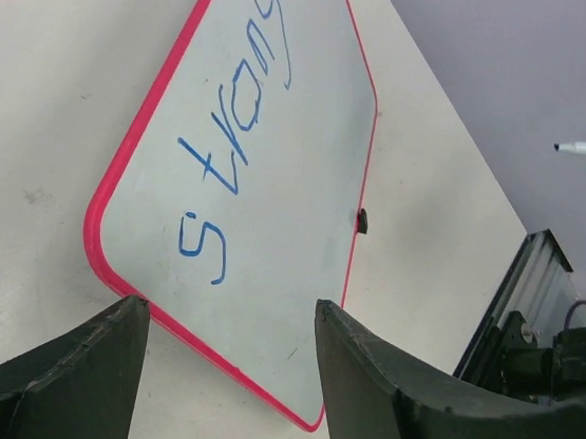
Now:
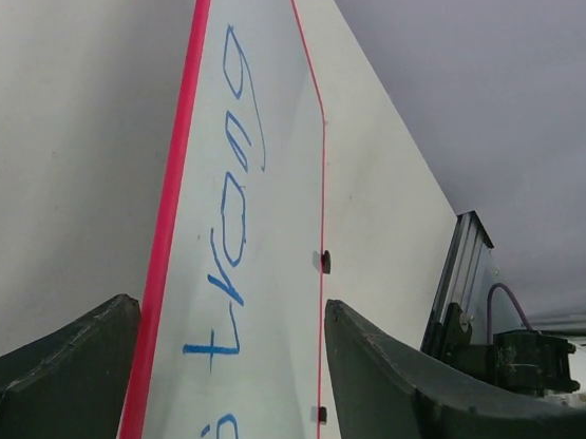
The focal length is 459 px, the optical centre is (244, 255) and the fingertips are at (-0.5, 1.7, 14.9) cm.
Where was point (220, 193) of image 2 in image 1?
[233, 68]
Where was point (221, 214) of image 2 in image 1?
[232, 83]
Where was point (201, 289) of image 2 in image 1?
[201, 117]
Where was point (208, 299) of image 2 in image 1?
[208, 129]
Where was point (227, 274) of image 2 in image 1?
[232, 129]
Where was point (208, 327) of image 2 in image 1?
[205, 148]
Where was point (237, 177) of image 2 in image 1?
[254, 71]
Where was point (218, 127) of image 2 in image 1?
[238, 23]
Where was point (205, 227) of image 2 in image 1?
[214, 79]
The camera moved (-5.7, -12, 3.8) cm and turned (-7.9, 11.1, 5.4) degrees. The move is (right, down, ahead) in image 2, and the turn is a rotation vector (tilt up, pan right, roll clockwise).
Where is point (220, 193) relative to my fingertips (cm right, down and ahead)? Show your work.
Match in image 1: (233, 68)
Lens distortion: small
With the camera's turn undone = (233, 68) rotated by (7.9, -11.1, -5.4) degrees = (116, -11)
Parallax in y = -11 - 193 = -204 px
Pixels from centre = -11 - 255 = -266 px
Depth = (focal length × move down - pixels from centre × move ahead) / parallax = (459 × (-12) - (-266) × 3.8) / (-204) = (-5508 - (-1010.8)) / (-204) = -4497.2 / (-204) = 22.0 cm
Right of the camera = (x - centre x) × depth / focal length = (220 - 244) × 22.0 / 459 = -1.2 cm
Down from the camera = (y - centre y) × depth / focal length = (193 - 255) × 22.0 / 459 = -3.0 cm
From the fingertips = (right, down, depth) - fingertips = (-1.2, -3.0, 22.0) - (-0.5, 1.7, 14.9) = (-0.7, -4.7, 7.1) cm
Would closing now pinch that exact spot? no
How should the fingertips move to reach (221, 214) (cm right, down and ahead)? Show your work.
Match in image 1: (232, 83)
Lens distortion: small
With the camera's turn undone = (232, 83) rotated by (7.9, -11.1, -5.4) degrees = (116, 6)
Parallax in y = 6 - 214 = -208 px
Pixels from centre = 6 - 255 = -249 px
Depth = (focal length × move down - pixels from centre × move ahead) / parallax = (459 × (-12) - (-249) × 3.8) / (-208) = (-5508 - (-946.2)) / (-208) = -4561.8 / (-208) = 21.9 cm
Right of the camera = (x - centre x) × depth / focal length = (221 - 244) × 21.9 / 459 = -1.1 cm
Down from the camera = (y - centre y) × depth / focal length = (214 - 255) × 21.9 / 459 = -2.0 cm
From the fingertips = (right, down, depth) - fingertips = (-1.1, -2.0, 21.9) - (-0.5, 1.7, 14.9) = (-0.6, -3.7, 7.0) cm
Would closing now pinch that exact spot? no
